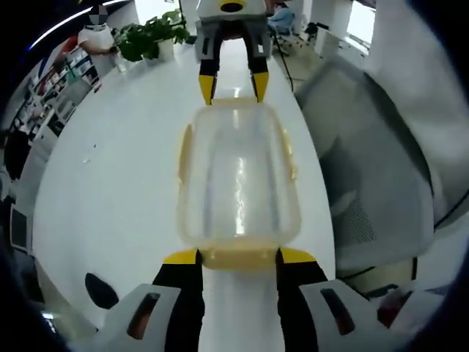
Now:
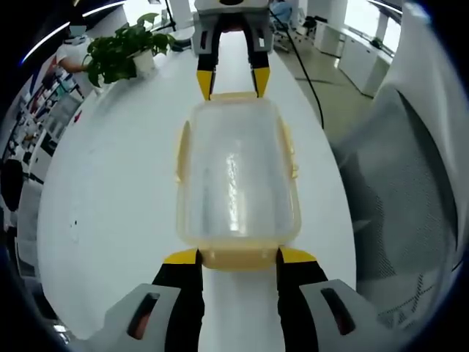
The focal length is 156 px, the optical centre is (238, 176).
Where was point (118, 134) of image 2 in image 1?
[144, 90]
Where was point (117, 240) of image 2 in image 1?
[134, 144]
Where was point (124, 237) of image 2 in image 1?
[140, 141]
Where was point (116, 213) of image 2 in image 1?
[138, 129]
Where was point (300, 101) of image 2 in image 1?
[277, 74]
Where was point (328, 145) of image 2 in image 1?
[293, 95]
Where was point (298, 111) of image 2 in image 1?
[274, 79]
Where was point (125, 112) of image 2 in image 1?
[150, 79]
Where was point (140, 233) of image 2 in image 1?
[155, 135]
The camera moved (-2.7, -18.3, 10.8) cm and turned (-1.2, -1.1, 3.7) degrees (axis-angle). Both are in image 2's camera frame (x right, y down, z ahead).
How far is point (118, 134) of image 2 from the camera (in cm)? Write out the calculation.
Same point in image 1: (144, 90)
Lens distortion: too large to triangulate
Estimated depth ≈ 31.4 cm
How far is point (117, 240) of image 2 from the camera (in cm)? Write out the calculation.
Same point in image 1: (134, 144)
Lens distortion: too large to triangulate
Estimated depth ≈ 20.1 cm
